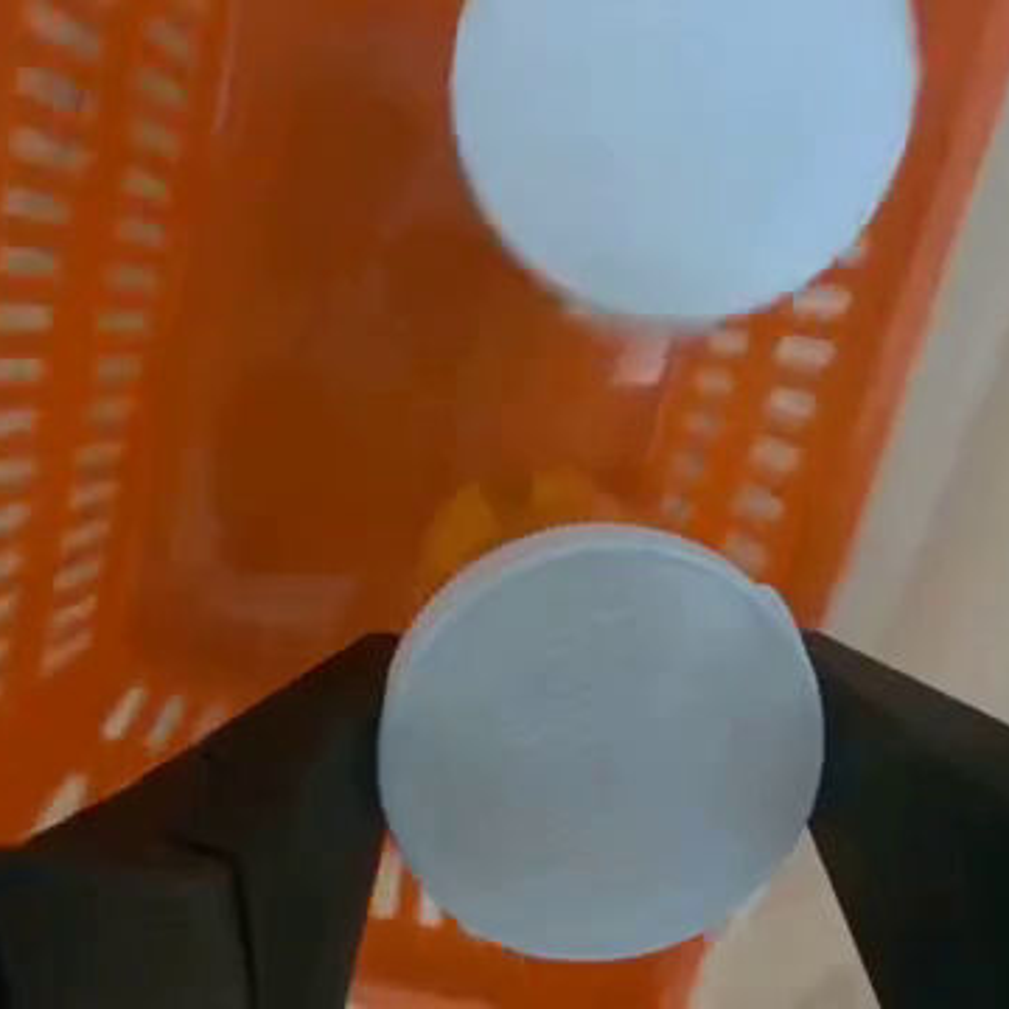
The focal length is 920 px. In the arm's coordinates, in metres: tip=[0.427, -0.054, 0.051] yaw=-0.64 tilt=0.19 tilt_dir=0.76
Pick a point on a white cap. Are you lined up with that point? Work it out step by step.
White cap: pixel (603, 732)
Where the gripper would land: (591, 666)
Offset right in the picture ~ -0.001 m
Offset up in the picture ~ 0.000 m
Picture right, in the arm's axes = (cos(yaw), sin(yaw)) = (cos(-0.64), sin(-0.64)) = (0.802, -0.597)
Picture up, in the arm's axes = (-sin(yaw), cos(yaw)) = (0.597, 0.802)
Move = offset right * picture right + offset up * picture up = -0.001 * (0.802, -0.597) + 0.000 * (0.597, 0.802) = (-0.001, 0.001) m
New position = tip + move = (0.427, -0.054) + (-0.001, 0.001) = (0.426, -0.053) m
Length of the move = sqrt((-0.001)**2 + 0.001**2) = 0.001 m
Lined up (within 0.02 m)? 0.001 < 0.02, so yes
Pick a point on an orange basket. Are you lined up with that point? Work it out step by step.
Orange basket: pixel (242, 379)
Where the gripper would land: (591, 666)
Offset right in the picture ~ -0.054 m
Offset up in the picture ~ 0.032 m
Picture right, in the arm's axes = (cos(yaw), sin(yaw)) = (cos(-0.64), sin(-0.64)) = (0.802, -0.597)
Picture up, in the arm's axes = (-sin(yaw), cos(yaw)) = (0.597, 0.802)
Move = offset right * picture right + offset up * picture up = -0.054 * (0.802, -0.597) + 0.032 * (0.597, 0.802) = (-0.024, 0.058) m
New position = tip + move = (0.427, -0.054) + (-0.024, 0.058) = (0.403, 0.004) m
Length of the move = sqrt((-0.024)**2 + 0.058**2) = 0.063 m
Lined up (within 0.02 m)? 0.063 >= 0.02, so no
